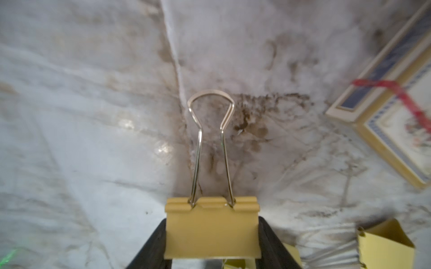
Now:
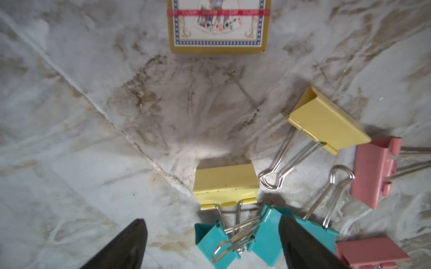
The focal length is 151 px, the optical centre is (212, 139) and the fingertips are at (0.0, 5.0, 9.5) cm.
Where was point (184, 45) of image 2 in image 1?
[372, 132]
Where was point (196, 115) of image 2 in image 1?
[287, 180]
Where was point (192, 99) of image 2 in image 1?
[298, 164]
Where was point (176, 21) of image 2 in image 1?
[391, 102]
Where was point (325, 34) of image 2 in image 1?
out of view
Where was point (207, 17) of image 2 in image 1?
[417, 124]
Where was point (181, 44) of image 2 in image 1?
[371, 127]
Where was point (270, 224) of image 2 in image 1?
out of view
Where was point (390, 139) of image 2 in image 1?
out of view
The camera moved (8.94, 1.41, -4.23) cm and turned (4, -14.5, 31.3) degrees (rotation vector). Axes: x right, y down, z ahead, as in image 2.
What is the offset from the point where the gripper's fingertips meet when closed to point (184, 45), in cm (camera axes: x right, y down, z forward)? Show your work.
Match in image 1: (372, 132)
Lens distortion: small
Without the rotation = (372, 132) rotated by (-4, 14.5, -31.3) degrees = (438, 18)
Disparity in x = 438 - 184 = 254 px
Pixels from centre = 438 - 212 = 226 px
Depth = (focal length * move right - pixels from centre * move ahead) / disparity = (151 * 8.94 - 226 * (-4.23)) / 254 = (1349.94 - (-955.98)) / 254 = 2305.92 / 254 = 9.1 cm
Right of the camera: about -1.7 cm
Down from the camera: about -5.3 cm
Offset = (right, down, depth) - fingertips = (-1.7, -5.3, 9.1) - (0.0, 5.0, 9.5) = (-1.7, -10.3, -0.4) cm
Would the fingertips close on that exact spot? no
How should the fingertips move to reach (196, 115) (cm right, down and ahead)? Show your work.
Match in image 1: (287, 180)
Lens distortion: small
Without the rotation = (287, 180) rotated by (-4, 14.5, -31.3) degrees = (360, 134)
Disparity in x = 360 - 196 = 164 px
Pixels from centre = 360 - 212 = 148 px
Depth = (focal length * move right - pixels from centre * move ahead) / disparity = (151 * 8.94 - 148 * (-4.23)) / 164 = (1349.94 - (-626.04)) / 164 = 1975.98 / 164 = 12.0 cm
Right of the camera = (x - centre x) * depth / focal length = (196 - 212) * 12.0 / 151 = -1.3 cm
Down from the camera = (y - centre y) * depth / focal length = (115 - 139) * 12.0 / 151 = -1.9 cm
Offset = (right, down, depth) - fingertips = (-1.3, -1.9, 12.0) - (0.0, 5.0, 9.5) = (-1.3, -6.9, 2.5) cm
Would the fingertips close on that exact spot? no
